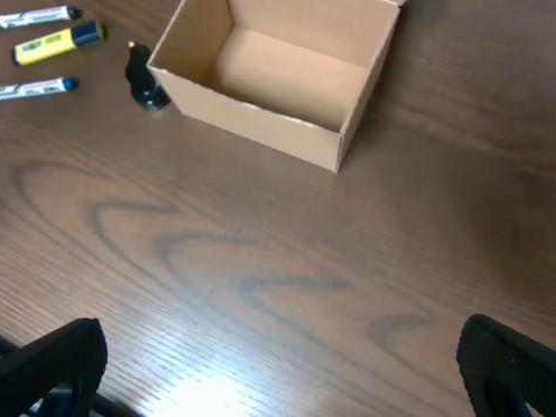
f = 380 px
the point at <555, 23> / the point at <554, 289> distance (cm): 29
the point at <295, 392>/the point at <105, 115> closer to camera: point at <295, 392>
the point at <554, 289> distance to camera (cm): 36
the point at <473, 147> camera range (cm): 39
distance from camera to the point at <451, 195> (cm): 39
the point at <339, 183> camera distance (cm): 40
